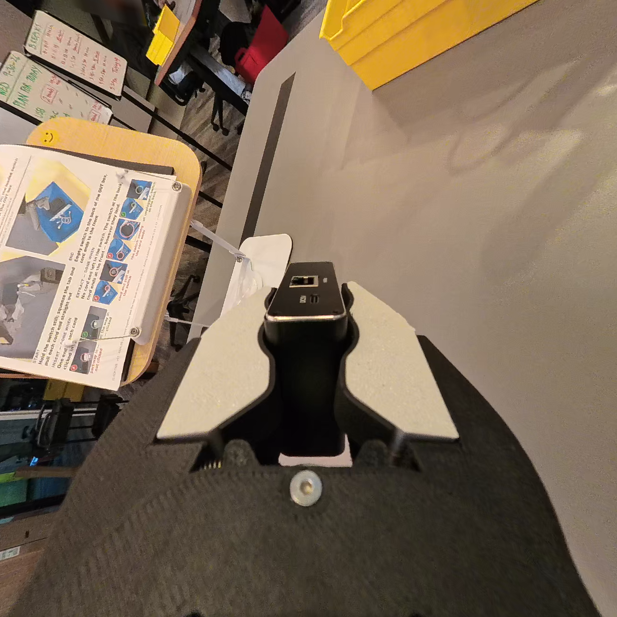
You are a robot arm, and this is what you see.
How far does the camera sit from the surface at x=234, y=268? Tell me briefly.
Around 53.6 cm.
how far away is the surface at x=569, y=71 from the camera in this shot
Tell me briefly.
Roughly 22.1 cm from the viewpoint.
Now determine: the surface at x=31, y=453 or the surface at x=588, y=424, which is farther from the camera? Tell me briefly.
Probably the surface at x=31, y=453.
